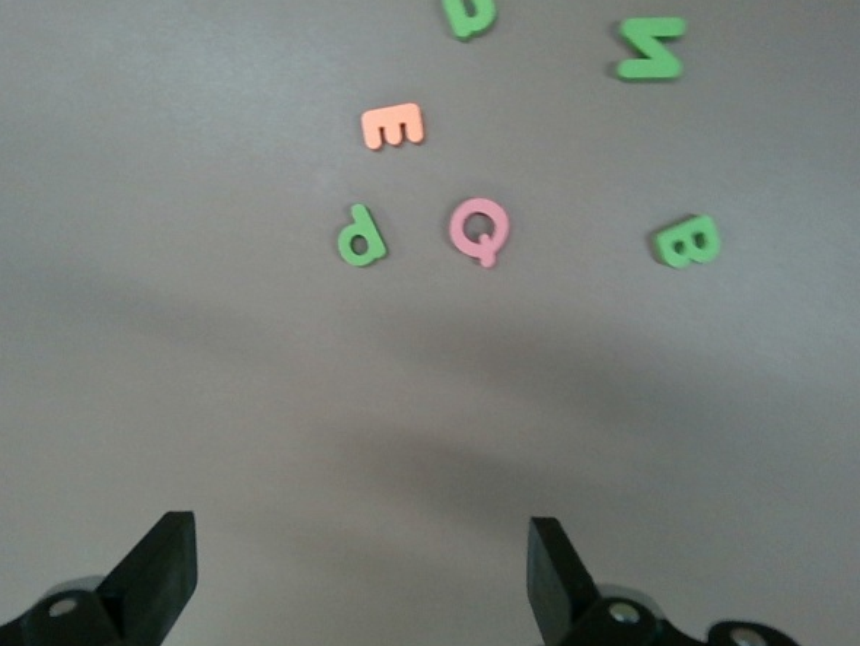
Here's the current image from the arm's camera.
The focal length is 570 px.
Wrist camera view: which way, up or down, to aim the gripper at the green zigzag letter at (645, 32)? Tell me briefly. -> In the picture, up.
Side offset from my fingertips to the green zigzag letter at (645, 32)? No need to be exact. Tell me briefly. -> Approximately 140 mm to the right.
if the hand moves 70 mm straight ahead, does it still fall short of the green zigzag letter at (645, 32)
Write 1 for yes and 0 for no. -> 1
